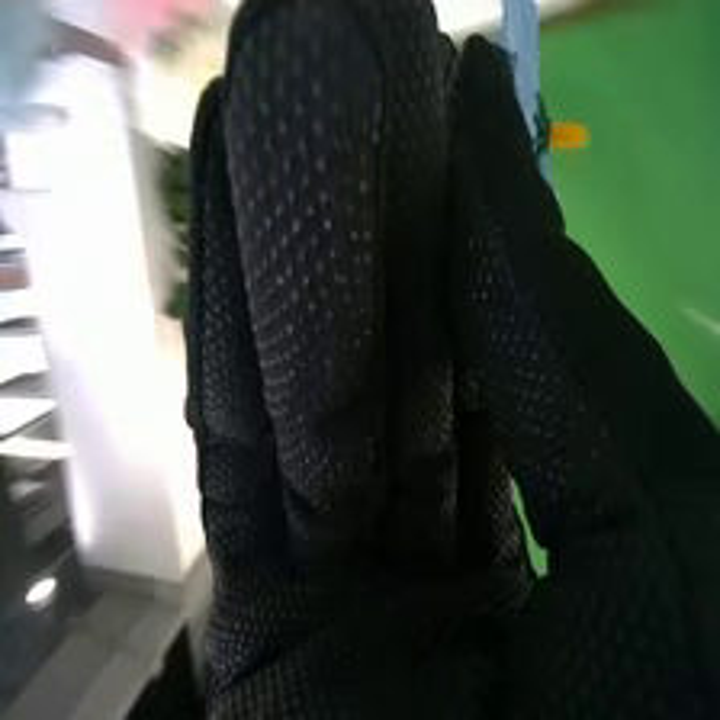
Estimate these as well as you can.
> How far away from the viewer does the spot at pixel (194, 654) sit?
311.6 cm.
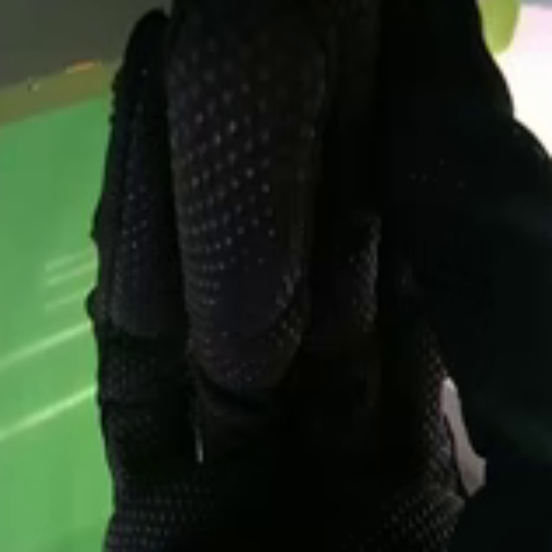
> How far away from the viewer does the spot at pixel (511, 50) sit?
254.1 cm.
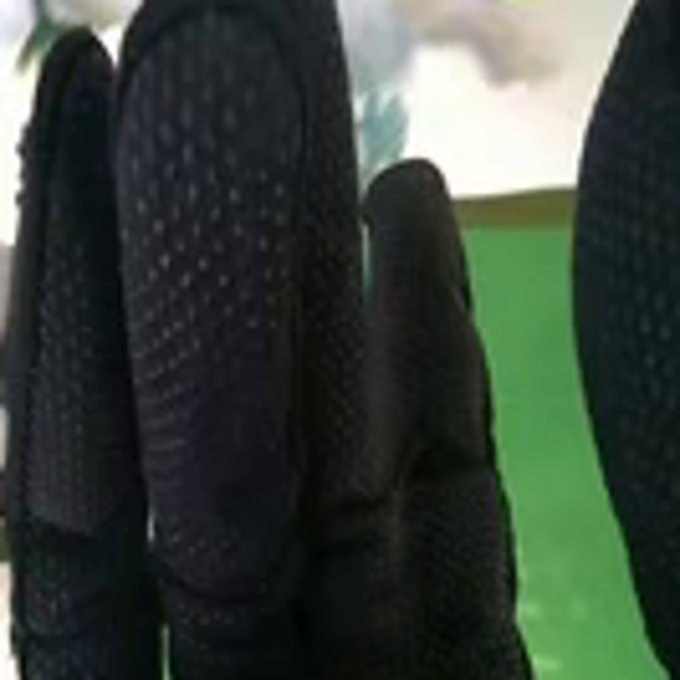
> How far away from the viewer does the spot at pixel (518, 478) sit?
111.0 cm.
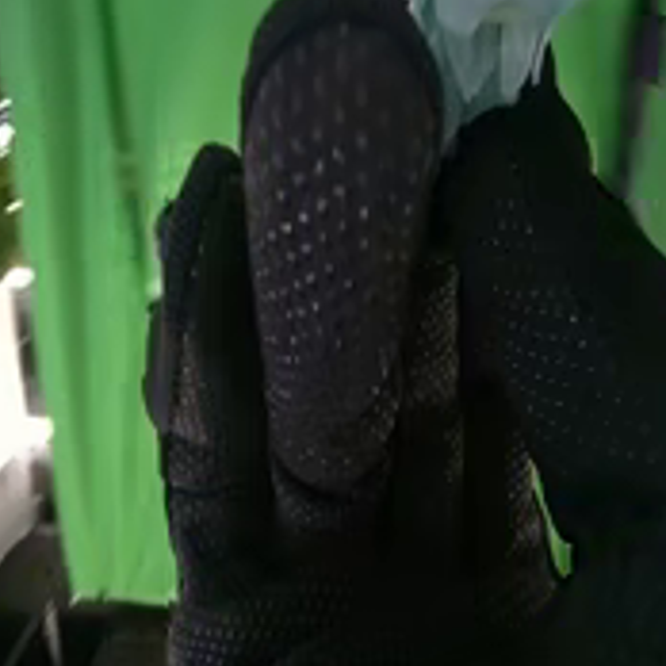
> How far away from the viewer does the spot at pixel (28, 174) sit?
115.0 cm.
